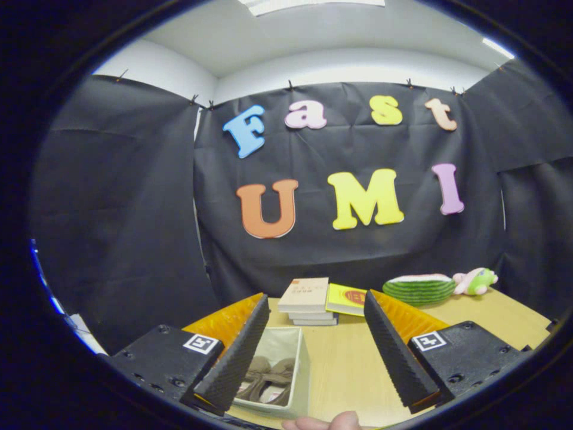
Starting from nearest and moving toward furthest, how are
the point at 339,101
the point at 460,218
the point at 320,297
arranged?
1. the point at 320,297
2. the point at 460,218
3. the point at 339,101

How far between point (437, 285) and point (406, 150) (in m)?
0.798

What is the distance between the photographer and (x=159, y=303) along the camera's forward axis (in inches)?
28.71

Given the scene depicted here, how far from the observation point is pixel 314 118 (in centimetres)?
98.7

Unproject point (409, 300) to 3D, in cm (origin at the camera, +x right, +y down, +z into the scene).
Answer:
(46.2, 37.7, 57.4)

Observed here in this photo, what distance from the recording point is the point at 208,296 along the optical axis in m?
0.997

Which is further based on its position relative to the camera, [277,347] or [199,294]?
[199,294]

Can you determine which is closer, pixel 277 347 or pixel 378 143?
pixel 277 347

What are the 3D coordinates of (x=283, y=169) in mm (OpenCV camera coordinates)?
(-19, -281, 1028)

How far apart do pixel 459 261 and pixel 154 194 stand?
68.44 inches

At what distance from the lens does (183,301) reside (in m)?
0.850

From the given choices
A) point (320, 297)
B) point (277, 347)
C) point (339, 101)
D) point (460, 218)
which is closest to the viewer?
point (277, 347)

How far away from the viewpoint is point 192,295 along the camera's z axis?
913mm

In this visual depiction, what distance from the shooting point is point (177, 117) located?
0.966 metres

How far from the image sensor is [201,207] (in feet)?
3.588

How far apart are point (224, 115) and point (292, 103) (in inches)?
18.68

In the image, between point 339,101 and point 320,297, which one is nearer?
point 320,297

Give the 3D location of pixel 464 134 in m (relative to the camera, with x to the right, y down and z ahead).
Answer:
(1.048, -0.596, 0.709)

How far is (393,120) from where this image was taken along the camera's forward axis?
2.858 ft

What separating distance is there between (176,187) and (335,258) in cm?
97.4

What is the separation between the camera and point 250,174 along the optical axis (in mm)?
1075

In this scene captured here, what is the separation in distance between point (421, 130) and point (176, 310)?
1756mm

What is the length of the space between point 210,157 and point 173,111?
1.584 feet
